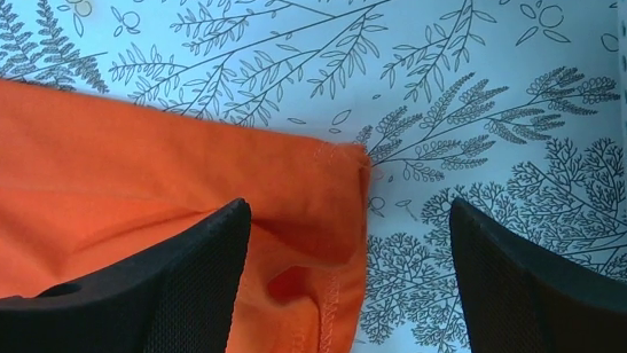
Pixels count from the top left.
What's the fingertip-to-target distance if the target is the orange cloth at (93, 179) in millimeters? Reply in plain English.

About 116mm.

